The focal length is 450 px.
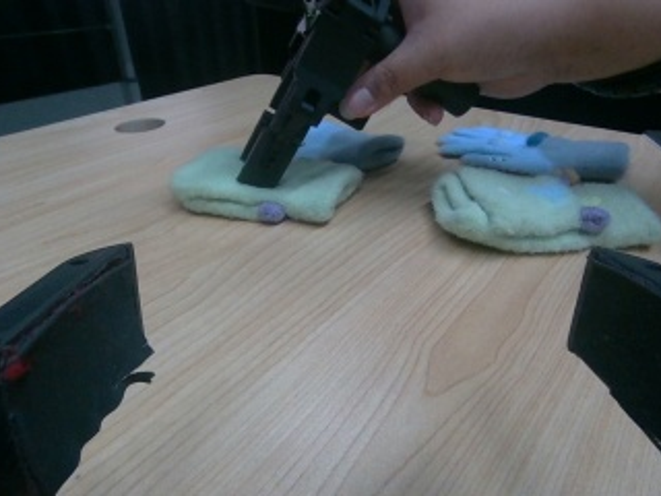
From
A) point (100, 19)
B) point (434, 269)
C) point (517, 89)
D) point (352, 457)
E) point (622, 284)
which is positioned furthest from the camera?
point (100, 19)

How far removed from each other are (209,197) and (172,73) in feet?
5.04

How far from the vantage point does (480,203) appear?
0.806 ft

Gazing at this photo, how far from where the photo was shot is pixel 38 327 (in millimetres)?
62

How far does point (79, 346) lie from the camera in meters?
0.07

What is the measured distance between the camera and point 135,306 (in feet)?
0.29

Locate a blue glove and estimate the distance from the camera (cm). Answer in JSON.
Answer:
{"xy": [505, 151], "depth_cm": 34.8}

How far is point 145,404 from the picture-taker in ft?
0.52

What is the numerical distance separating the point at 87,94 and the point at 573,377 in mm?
1754

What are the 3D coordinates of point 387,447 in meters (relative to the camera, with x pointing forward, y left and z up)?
(0.147, -0.018, -0.065)

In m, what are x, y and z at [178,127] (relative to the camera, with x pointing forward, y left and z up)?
(0.443, 0.152, 0.121)

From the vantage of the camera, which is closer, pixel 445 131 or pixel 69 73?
pixel 445 131

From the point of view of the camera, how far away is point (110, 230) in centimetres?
26.7

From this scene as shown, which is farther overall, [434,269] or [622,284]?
[434,269]

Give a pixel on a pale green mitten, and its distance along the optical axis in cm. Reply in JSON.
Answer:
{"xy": [304, 191], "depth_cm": 27.3}

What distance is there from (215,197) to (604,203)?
224 mm

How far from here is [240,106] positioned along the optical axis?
1.648 feet

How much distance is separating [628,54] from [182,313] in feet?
0.81

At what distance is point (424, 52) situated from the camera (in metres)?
0.24
